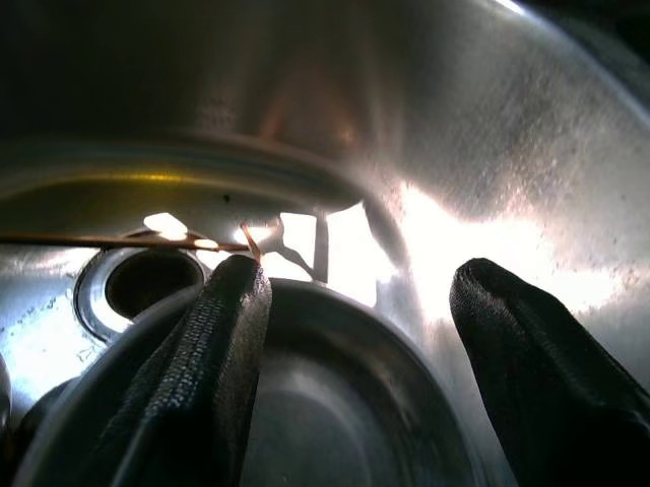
Tell me the distance between the spot at pixel (594, 17) and the drain at (141, 285). Tell me briefly.
Answer:
Best guess: 34.9 cm.
the depth at the drain at (141, 285)? Tell me briefly.
Answer:
It's about 32.3 cm away.
How far away from the viewer does the spot at pixel (629, 293) sit? Tell me briefly.
Answer:
I'd say 14.1 cm.
Say the depth of the spot at pixel (319, 154). Tell me briefly.
Answer:
36.5 cm or so.
From where the camera is, is the spot at pixel (91, 344) the more distant one compared to the spot at pixel (568, 394)?
Answer:
Yes.
Estimate the camera's range to the spot at pixel (169, 227). Tell me briefly.
Answer:
It's roughly 35.7 cm from the lens.
